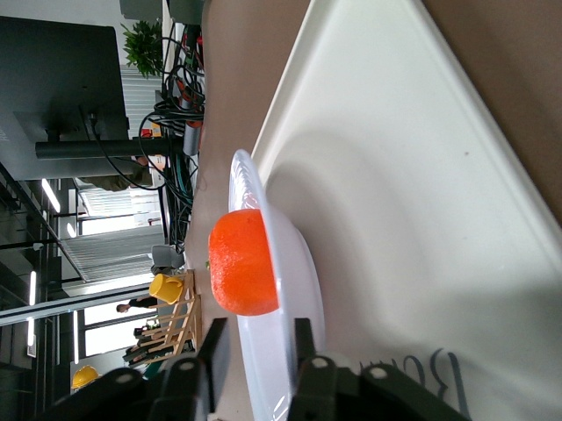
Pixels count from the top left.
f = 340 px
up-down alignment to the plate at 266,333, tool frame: down: 0.064 metres
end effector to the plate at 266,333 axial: 0.131 metres
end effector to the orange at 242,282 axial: 0.049 metres
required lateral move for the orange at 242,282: left
